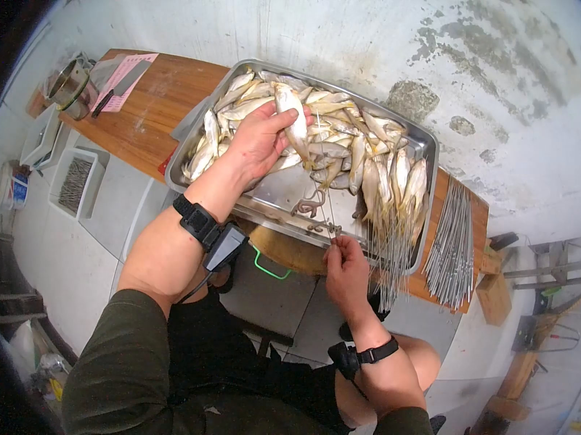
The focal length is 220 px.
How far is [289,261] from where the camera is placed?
18.07 inches

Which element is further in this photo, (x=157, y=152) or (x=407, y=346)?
(x=157, y=152)

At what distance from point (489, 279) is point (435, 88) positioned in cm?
113.5

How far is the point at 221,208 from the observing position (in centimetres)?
29.1

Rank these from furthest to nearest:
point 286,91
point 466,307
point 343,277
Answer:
point 466,307 → point 343,277 → point 286,91

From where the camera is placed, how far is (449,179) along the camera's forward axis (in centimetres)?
59.9

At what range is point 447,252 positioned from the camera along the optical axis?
1.781 feet

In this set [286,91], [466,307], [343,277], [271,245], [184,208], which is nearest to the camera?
[184,208]

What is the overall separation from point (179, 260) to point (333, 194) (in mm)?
347

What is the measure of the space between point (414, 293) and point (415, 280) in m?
0.037

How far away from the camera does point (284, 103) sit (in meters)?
0.299

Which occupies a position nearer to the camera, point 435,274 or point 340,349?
point 340,349

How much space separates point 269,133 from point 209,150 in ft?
0.811

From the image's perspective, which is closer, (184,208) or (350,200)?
(184,208)

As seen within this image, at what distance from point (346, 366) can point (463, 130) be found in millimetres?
628

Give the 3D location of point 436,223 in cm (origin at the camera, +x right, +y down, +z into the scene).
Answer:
(43.9, 1.9, 57.3)

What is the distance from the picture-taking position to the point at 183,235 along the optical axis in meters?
0.260

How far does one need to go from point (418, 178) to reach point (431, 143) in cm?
17.4

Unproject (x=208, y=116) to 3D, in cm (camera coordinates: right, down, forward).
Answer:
(-20.0, -23.5, 46.4)

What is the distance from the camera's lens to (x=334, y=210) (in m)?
0.482

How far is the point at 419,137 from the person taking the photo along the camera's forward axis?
1.729 ft

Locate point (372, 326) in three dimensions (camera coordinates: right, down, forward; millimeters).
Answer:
(125, 175, 305)

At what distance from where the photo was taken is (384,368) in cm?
27.2
